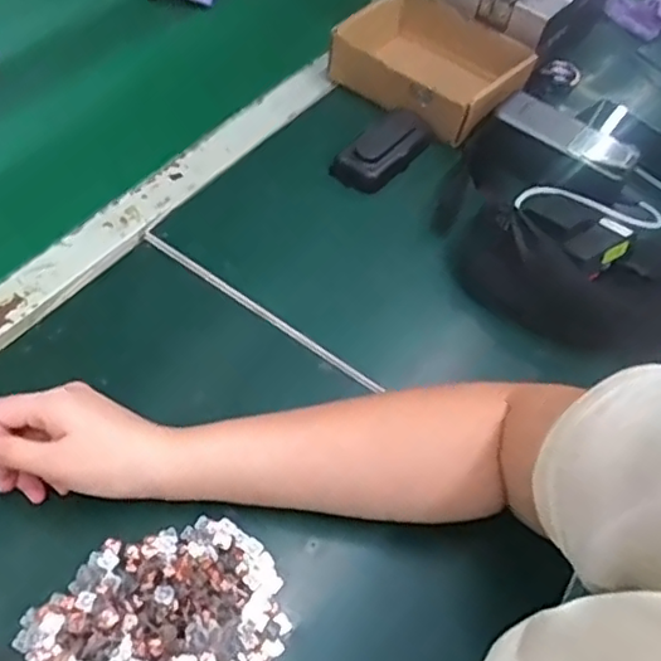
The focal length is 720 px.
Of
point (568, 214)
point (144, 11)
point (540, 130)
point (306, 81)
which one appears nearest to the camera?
point (568, 214)

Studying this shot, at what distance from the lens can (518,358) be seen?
0.57 metres

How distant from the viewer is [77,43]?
0.82 metres

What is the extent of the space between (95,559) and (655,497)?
1.001ft

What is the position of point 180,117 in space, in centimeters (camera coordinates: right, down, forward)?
(-18.5, -26.3, 86.8)

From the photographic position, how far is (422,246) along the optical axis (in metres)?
0.62

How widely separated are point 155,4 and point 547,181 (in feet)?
1.65

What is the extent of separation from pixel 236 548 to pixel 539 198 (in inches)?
14.59

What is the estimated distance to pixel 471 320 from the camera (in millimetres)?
595

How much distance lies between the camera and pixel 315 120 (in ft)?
2.30

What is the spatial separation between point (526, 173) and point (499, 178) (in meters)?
0.02

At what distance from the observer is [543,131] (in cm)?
65.1

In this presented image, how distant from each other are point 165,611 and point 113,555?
0.05 meters

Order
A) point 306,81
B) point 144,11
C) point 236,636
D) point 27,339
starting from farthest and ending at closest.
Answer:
point 144,11, point 306,81, point 27,339, point 236,636

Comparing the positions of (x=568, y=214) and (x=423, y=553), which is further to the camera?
(x=568, y=214)

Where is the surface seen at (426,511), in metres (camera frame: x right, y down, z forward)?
(0.058, 0.110, 0.457)

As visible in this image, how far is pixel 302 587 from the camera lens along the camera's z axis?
0.45 m

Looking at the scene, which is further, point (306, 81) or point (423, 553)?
point (306, 81)

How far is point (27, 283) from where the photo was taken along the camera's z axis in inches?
21.27

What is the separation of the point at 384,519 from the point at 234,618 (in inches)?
4.24

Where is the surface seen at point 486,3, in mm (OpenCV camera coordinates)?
(160, -335, 730)

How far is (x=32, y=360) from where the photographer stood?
50.1 cm

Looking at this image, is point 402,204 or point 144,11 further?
point 144,11
